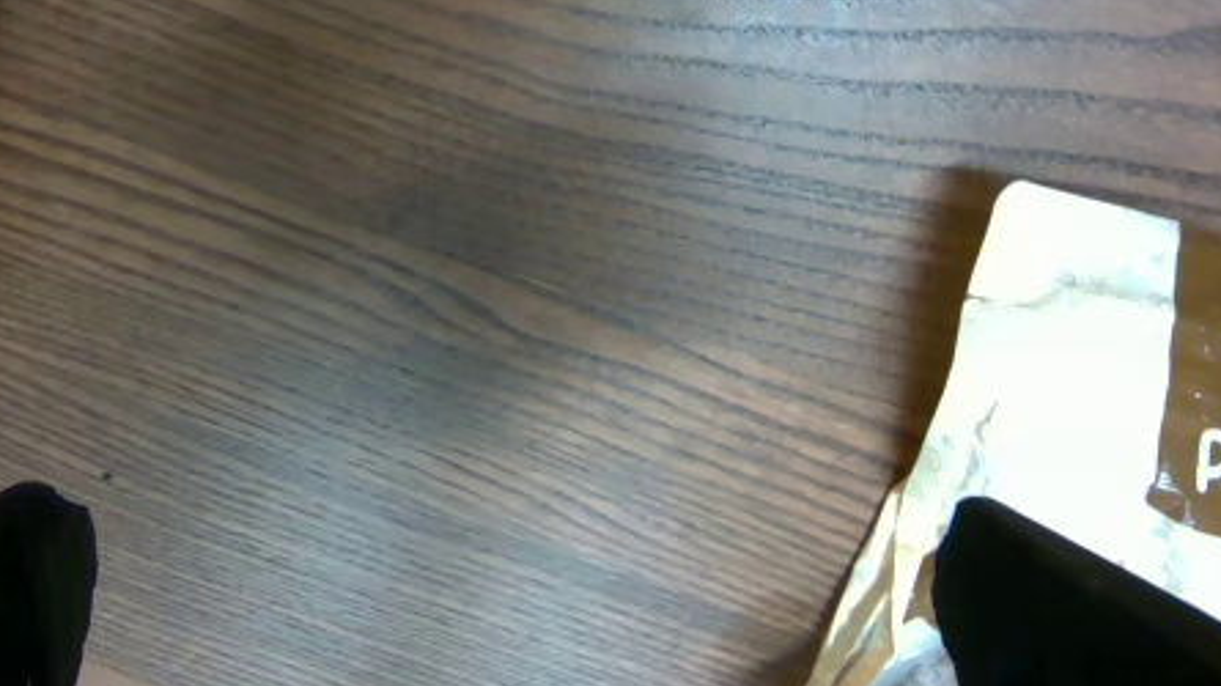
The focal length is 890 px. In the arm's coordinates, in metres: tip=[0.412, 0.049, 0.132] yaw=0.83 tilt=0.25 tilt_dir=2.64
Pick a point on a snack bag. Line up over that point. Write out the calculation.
Snack bag: pixel (1156, 412)
Going straight down, the gripper lands at: (534, 237)
Offset right in the picture ≈ 0.146 m
Offset up in the picture ≈ -0.032 m
Picture right, in the arm's axes = (cos(yaw), sin(yaw)) = (cos(0.83), sin(0.83)) = (0.675, 0.738)
Picture up, in the arm's axes = (-sin(yaw), cos(yaw)) = (-0.738, 0.675)
Move = offset right × picture right + offset up × picture up = 0.146 × (0.675, 0.738) + (-0.032) × (-0.738, 0.675) = (0.122, 0.086) m
Goal = tip + move = (0.412, 0.049) + (0.122, 0.086) = (0.534, 0.135) m
Distance to move = √(0.122² + 0.086²) = 0.149 m
Lined up already (within 0.02 m)? 0.149 ≥ 0.02, so no
